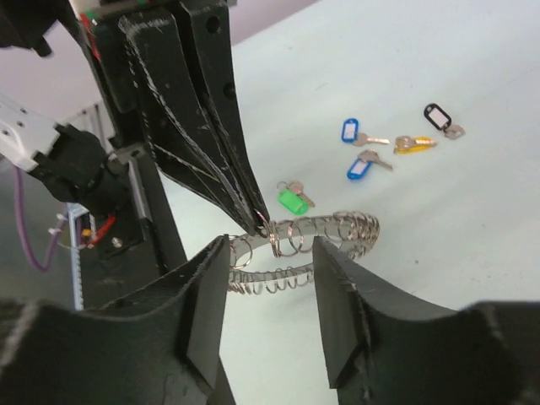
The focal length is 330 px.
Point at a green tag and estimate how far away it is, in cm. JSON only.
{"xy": [289, 200], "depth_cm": 45.2}
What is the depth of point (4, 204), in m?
0.62
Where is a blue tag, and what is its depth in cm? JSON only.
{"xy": [351, 126], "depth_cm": 49.4}
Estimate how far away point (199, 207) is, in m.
0.49
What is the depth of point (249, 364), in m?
0.36
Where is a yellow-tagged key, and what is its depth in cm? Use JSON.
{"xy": [406, 143], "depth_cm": 45.2}
